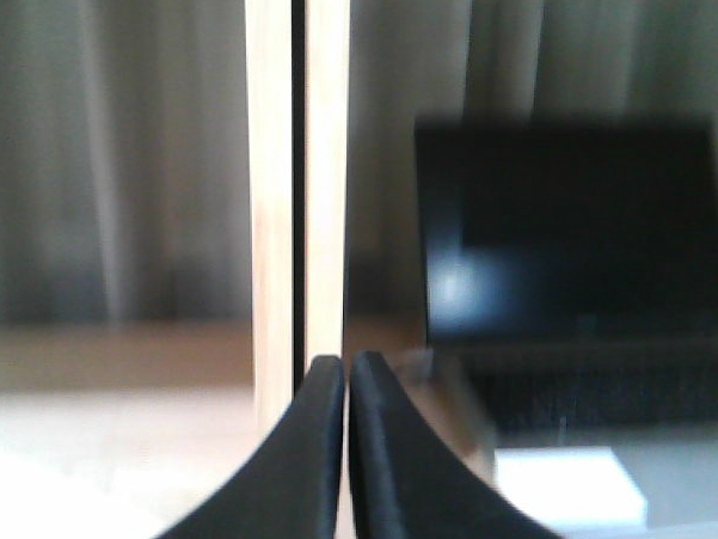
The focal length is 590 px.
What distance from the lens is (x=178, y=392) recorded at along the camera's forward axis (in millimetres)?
461

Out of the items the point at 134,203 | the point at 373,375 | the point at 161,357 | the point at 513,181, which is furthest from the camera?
the point at 134,203

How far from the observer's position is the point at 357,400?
10.3cm

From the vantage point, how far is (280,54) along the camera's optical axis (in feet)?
0.775

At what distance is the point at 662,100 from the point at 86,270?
66.2 centimetres

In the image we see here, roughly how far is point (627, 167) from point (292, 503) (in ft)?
1.900

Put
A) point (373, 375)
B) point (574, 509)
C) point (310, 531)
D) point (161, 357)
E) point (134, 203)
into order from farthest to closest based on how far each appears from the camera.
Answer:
point (134, 203)
point (161, 357)
point (574, 509)
point (373, 375)
point (310, 531)

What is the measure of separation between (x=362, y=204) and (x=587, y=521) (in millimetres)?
389

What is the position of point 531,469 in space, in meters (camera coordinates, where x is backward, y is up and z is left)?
(-0.388, -0.128, -0.110)

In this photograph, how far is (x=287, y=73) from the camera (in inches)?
9.43

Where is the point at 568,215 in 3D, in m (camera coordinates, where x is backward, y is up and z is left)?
(-0.560, 0.051, -0.197)

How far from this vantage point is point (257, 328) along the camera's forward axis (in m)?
0.279

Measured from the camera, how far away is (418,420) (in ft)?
0.305

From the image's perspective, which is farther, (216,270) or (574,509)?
(216,270)

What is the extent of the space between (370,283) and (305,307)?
40.1cm

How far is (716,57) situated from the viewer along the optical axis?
2.159 feet

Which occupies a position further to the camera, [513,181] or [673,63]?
[673,63]

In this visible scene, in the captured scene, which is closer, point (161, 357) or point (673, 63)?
point (161, 357)

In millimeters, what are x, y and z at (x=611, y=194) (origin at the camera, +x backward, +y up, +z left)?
(-567, 72, -240)

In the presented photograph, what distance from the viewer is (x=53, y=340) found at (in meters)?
0.531

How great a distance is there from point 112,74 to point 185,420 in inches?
14.03

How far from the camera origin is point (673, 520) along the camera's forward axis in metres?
0.354

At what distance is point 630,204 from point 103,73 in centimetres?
52.9
